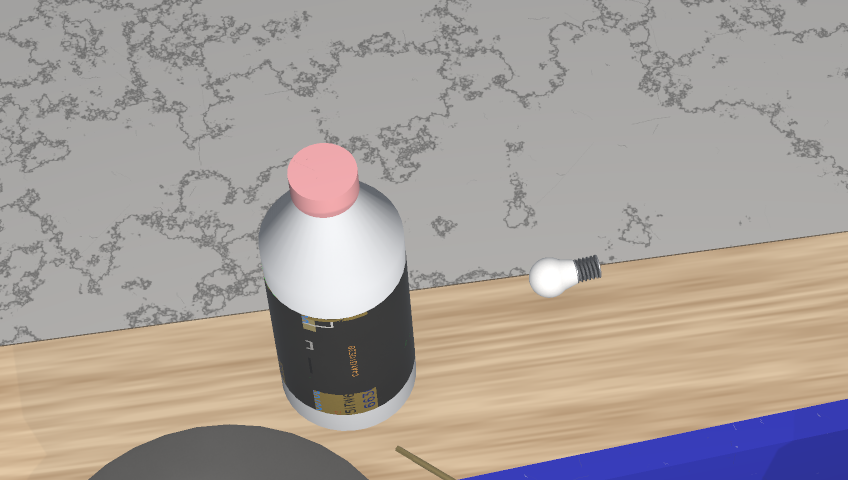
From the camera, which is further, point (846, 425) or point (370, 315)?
point (370, 315)

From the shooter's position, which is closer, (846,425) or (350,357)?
(846,425)

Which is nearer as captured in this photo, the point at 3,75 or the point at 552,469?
the point at 552,469

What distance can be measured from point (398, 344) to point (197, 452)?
0.355 ft

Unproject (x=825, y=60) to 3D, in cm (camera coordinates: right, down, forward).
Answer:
(32.9, -14.7, 221.5)

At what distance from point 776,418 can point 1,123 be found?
130.6 cm

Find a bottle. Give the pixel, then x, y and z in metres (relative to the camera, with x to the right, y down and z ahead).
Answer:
(338, 293), at (-0.037, 0.023, 1.173)

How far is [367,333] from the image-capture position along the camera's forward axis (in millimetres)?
1204

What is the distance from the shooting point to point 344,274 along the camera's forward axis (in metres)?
1.170

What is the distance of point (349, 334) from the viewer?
1.200 metres

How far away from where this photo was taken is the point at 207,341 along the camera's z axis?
1301mm

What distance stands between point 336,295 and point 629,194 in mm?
999

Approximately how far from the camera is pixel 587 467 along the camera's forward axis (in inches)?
39.54

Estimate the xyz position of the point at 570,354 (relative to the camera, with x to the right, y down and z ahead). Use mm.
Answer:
(70, 55, 1288)

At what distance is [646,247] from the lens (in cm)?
212.2

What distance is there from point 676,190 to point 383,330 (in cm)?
96.8

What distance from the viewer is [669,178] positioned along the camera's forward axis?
2157 mm

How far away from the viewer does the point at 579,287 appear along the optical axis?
1.309m
